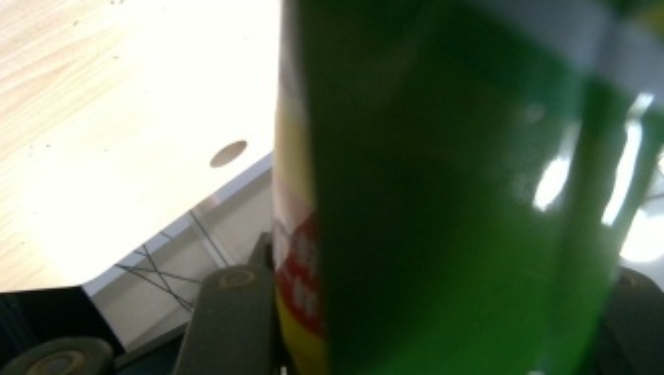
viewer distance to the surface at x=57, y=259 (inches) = 14.3
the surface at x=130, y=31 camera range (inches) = 9.2
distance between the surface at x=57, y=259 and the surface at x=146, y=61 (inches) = 8.0
